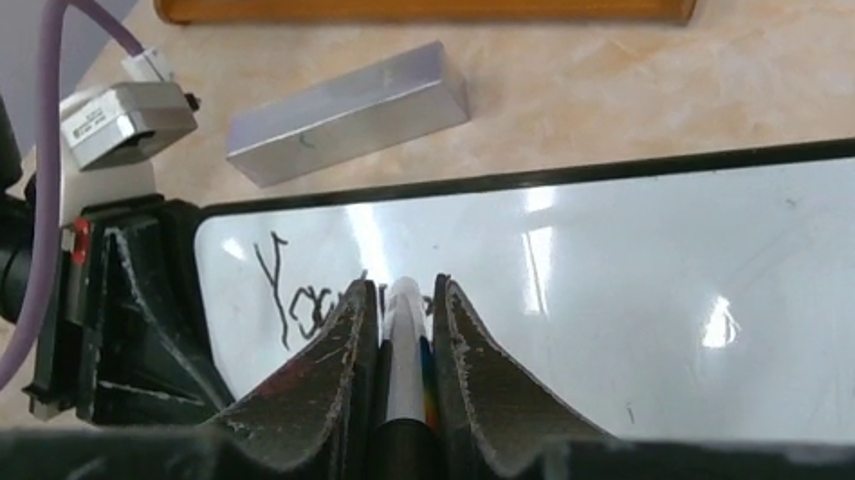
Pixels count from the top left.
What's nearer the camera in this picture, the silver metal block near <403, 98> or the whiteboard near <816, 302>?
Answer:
the whiteboard
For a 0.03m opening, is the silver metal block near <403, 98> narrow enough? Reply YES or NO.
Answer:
NO
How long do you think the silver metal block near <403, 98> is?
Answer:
17.0cm
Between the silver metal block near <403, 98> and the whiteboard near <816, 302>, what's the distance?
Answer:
29.1cm
